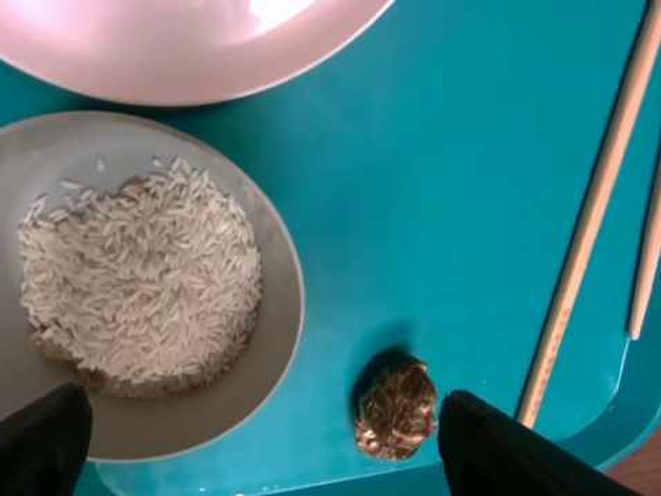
Which way must you shift to be aligned with the scrap: left or right?
Answer:
Right
In the direction the gripper is pointing, how far off is the scrap (metres)?
Answer:
0.071 m
